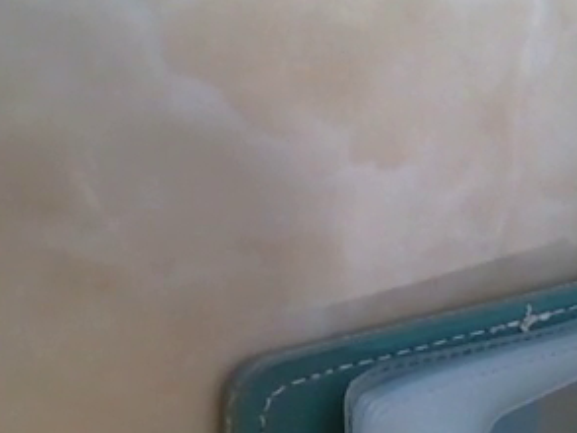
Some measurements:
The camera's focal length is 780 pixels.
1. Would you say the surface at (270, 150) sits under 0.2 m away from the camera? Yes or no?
yes
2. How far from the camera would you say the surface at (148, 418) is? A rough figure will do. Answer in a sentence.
The camera's distance to the surface at (148, 418) comes out to 0.08 m.
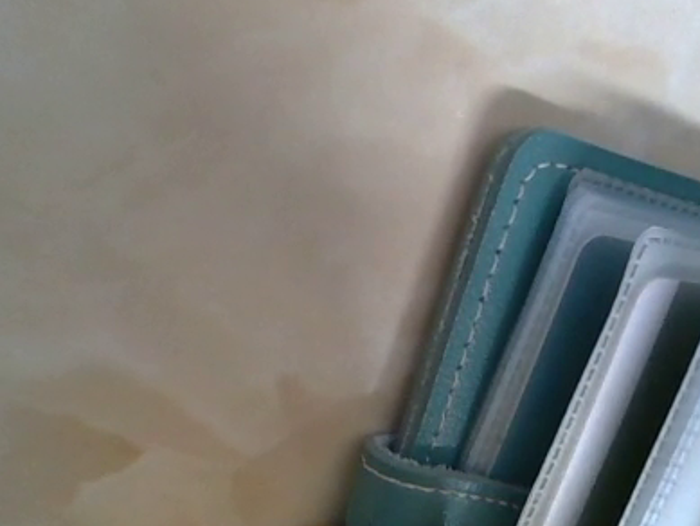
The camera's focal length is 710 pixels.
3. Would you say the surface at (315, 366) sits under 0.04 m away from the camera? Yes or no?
no
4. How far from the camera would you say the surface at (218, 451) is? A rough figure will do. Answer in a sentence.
The camera's distance to the surface at (218, 451) comes out to 0.08 m.
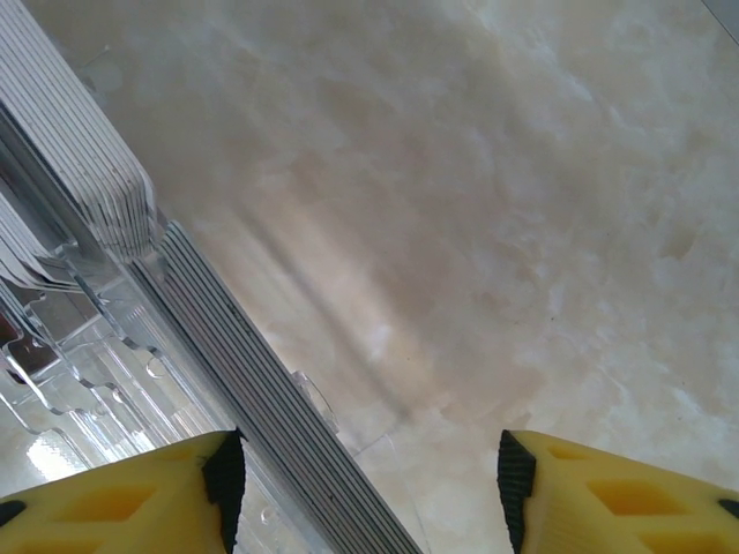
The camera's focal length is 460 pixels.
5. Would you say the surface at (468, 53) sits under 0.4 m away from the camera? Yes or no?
yes
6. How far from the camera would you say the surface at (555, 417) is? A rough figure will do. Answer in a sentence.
The camera's distance to the surface at (555, 417) comes out to 0.21 m.
